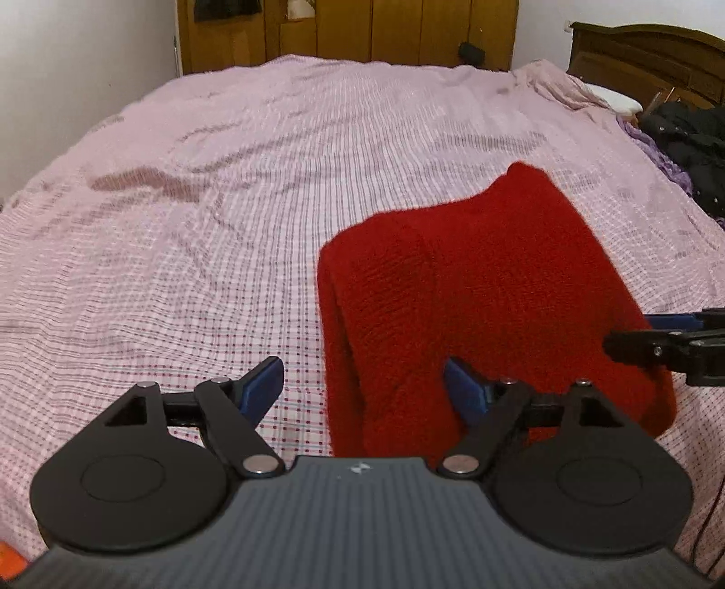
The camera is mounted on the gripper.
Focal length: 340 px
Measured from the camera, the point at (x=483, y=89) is 93.5 cm away.
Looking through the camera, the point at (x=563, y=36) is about 144.5 cm away.
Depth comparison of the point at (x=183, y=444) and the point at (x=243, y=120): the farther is the point at (x=243, y=120).
